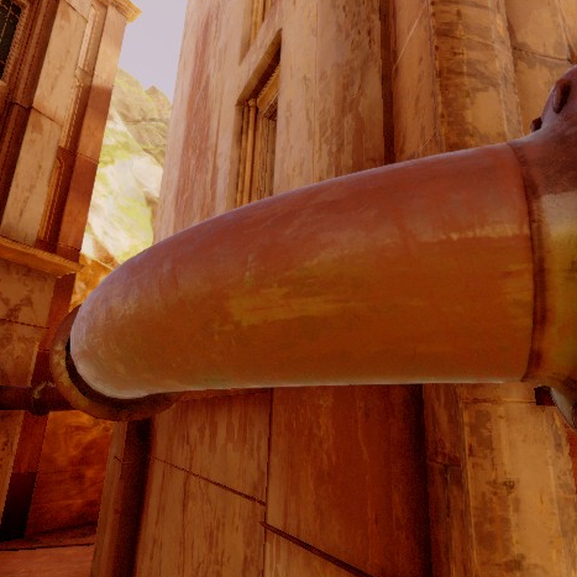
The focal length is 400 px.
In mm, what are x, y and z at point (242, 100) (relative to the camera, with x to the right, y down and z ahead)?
(-561, -2400, 5261)

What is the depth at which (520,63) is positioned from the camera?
1717mm

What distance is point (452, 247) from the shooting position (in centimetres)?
67

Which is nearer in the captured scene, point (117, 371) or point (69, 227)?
point (117, 371)

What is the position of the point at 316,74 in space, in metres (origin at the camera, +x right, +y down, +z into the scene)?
(0.21, -1.51, 2.87)

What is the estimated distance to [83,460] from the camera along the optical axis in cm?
1455

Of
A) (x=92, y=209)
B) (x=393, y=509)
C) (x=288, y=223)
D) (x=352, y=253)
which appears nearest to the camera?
(x=352, y=253)

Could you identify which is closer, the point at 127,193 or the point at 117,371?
the point at 117,371

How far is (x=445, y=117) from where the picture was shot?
144 cm

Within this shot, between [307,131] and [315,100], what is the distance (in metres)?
0.43

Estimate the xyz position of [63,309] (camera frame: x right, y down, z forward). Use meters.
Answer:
(-7.94, 0.79, 14.80)

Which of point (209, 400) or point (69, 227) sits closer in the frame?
point (209, 400)

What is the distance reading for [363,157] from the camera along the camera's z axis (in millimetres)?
2137

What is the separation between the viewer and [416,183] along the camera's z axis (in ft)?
2.44

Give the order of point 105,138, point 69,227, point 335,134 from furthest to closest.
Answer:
point 105,138
point 69,227
point 335,134

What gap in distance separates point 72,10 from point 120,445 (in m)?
12.9

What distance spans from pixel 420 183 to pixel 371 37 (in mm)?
2007

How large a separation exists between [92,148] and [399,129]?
1767 cm

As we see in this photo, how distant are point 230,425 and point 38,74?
12.4 meters

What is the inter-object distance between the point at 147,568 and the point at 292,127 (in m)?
5.22

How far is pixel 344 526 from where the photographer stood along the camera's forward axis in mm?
1516

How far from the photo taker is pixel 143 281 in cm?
111

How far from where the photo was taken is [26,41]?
461 inches
